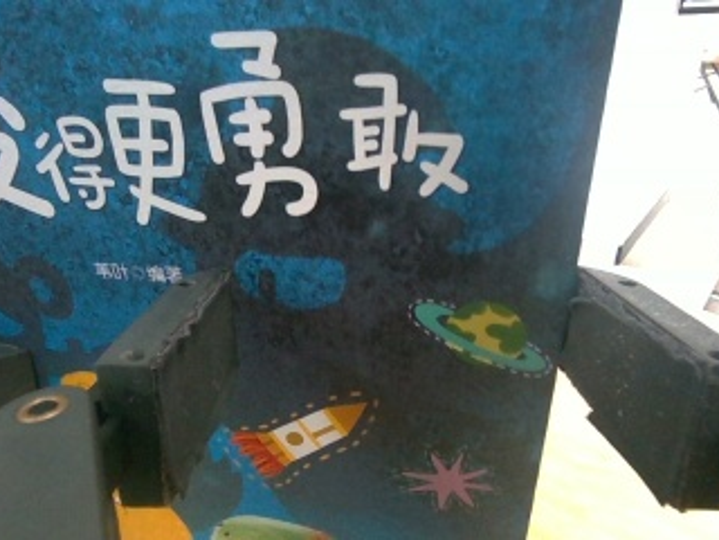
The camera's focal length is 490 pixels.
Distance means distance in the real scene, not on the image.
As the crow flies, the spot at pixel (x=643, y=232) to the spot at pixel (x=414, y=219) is 214.0 cm.
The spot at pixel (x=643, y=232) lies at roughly 191.1 cm from the camera.
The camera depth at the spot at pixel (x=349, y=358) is 9.5 cm.
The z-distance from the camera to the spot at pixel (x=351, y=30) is 7.4 cm.
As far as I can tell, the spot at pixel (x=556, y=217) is 7.9 cm from the camera.
